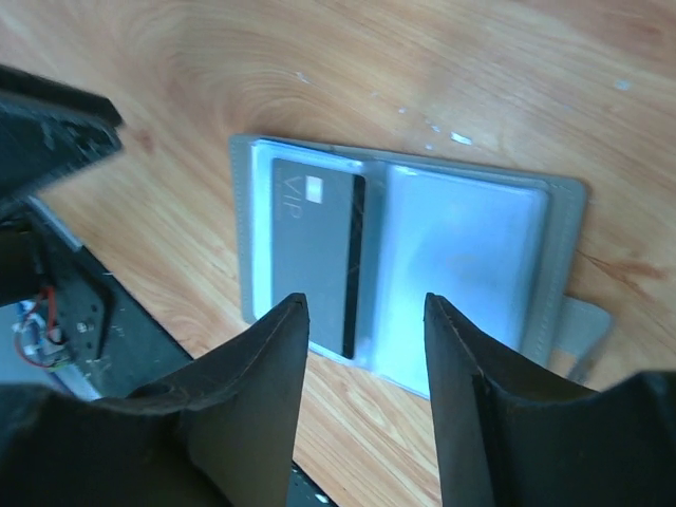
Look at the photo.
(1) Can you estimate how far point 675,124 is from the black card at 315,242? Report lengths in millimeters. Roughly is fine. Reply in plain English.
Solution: The direct distance between the black card at 315,242 and point 675,124 works out to 139 mm.
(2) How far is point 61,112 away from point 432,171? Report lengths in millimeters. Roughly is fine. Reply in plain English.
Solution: The distance from point 61,112 to point 432,171 is 127 mm.
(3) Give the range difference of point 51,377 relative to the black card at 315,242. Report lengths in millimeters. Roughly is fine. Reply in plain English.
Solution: The difference in camera distance, point 51,377 minus the black card at 315,242, is 230 mm.
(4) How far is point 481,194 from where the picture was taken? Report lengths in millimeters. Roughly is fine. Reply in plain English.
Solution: From the lens, point 481,194 is about 159 mm away.
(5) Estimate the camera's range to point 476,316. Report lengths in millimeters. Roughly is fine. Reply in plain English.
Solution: Point 476,316 is at a depth of 172 mm.
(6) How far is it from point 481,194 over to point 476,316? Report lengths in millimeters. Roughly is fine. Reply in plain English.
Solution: The direct distance between point 481,194 and point 476,316 works out to 47 mm.
